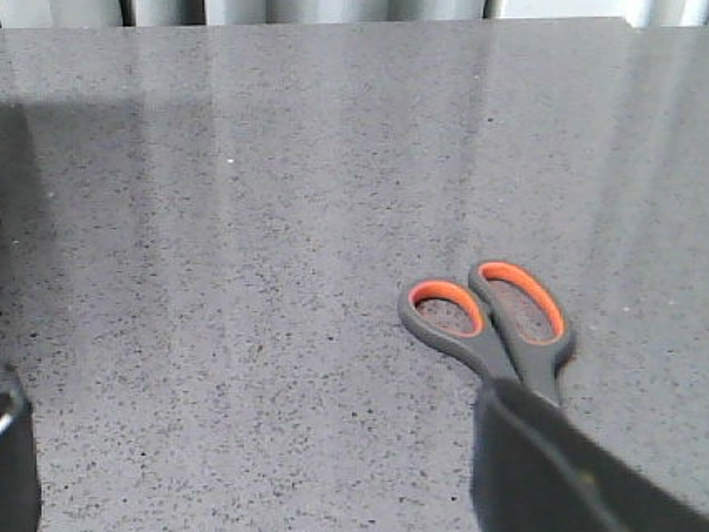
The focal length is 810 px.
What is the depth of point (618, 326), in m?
0.402
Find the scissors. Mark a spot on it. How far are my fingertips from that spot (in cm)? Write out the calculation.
Where the fingertips would meet: pixel (260, 441), depth ≈ 11.7 cm
Scissors: pixel (498, 349), depth ≈ 37.5 cm
Ahead = object depth - fingertip depth = 37.5 - 11.7 = 25.8 cm
Right of the fingertips ≈ 11.1 cm
Down from the fingertips ≈ 2.8 cm
Straight-line distance = √(ahead² + right² + down²) = √(25.8² + 11.1² + 2.8²) = 28.2 cm
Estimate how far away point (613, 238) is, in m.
0.462
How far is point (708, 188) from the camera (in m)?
0.503
